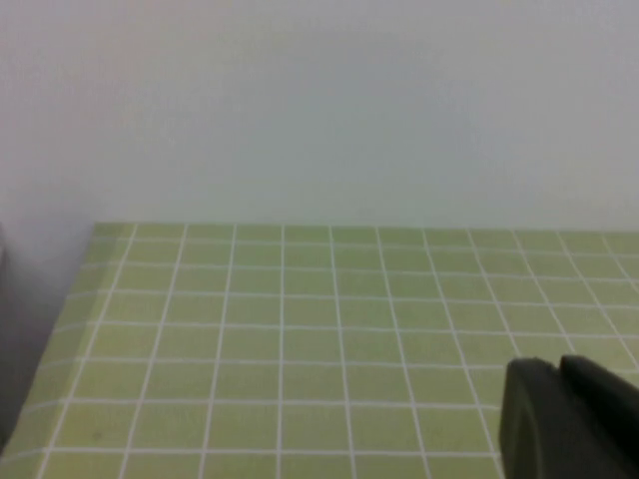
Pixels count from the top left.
Distance, the spot at [214, 396] to the spot at [285, 243], in centimetres? No need to be exact. Say it as you would aloud.
twenty-six centimetres
Camera distance of the spot at [147, 37], in centimetres? No need to be exact. Say it as you would aloud.
sixty-four centimetres
Find the distance between the spot at [285, 243] and the camera. [centimetres] No need to be exact. Say it as you would aloud.
seventy-four centimetres
Give me the range from the camera to the spot at [549, 269]. [centimetres] No need to be exact. Say it as you would aloud.
seventy-three centimetres
Of the spot at [517, 237] and the spot at [214, 396], is the latter farther from the camera?
no
